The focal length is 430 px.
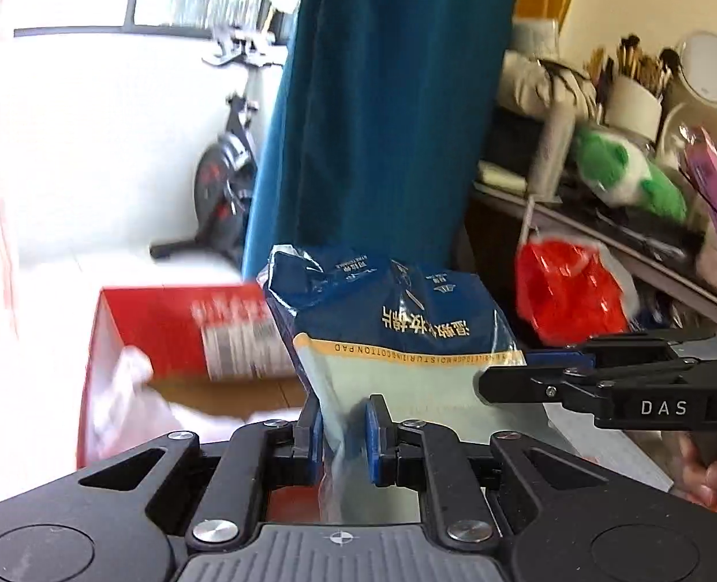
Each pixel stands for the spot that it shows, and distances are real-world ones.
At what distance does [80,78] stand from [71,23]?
29.4cm

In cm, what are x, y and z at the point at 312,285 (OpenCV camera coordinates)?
(-1.9, -0.2, 17.3)

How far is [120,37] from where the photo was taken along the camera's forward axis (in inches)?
55.63

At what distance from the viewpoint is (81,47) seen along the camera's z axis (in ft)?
4.29

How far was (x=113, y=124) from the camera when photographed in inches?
61.70

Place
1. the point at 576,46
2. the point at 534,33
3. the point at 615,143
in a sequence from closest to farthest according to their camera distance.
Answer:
the point at 615,143
the point at 534,33
the point at 576,46

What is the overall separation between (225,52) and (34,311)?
1192 mm

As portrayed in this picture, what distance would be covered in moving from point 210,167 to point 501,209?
1457mm

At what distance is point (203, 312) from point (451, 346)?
290mm

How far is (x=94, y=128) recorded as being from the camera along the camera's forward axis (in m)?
1.51

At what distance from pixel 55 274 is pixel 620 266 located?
6.243ft

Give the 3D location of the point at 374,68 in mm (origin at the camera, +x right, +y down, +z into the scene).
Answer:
(21, -264, 465)

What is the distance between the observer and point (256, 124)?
1568 millimetres

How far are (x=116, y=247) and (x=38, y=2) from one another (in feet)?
4.13

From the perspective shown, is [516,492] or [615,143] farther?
[615,143]

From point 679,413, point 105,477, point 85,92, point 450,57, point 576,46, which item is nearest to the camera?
point 105,477

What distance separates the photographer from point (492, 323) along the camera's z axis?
214mm

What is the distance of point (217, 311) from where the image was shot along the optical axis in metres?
0.41

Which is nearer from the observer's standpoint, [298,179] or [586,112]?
[298,179]

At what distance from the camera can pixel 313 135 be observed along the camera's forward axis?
479 millimetres

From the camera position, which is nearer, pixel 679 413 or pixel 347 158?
pixel 679 413

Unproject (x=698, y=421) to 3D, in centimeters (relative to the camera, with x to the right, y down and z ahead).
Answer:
(14.0, 5.2, 13.0)

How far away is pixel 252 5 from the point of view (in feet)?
6.07
